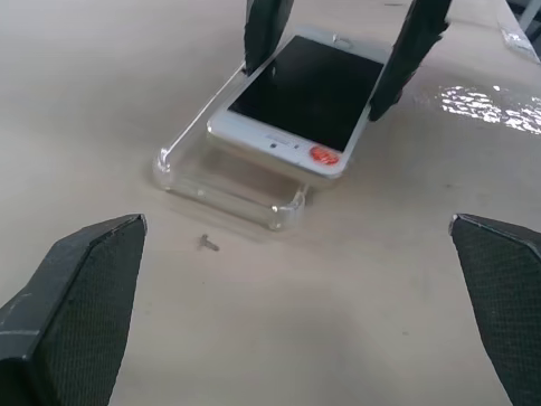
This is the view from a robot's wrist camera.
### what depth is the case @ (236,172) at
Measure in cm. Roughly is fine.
18 cm from the camera.

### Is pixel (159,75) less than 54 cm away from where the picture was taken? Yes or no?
Yes

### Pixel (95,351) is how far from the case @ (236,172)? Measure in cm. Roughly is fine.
Best guess: 12 cm.

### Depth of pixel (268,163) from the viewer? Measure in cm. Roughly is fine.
Close to 17 cm.

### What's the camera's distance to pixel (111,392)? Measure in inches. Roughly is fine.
3 in.

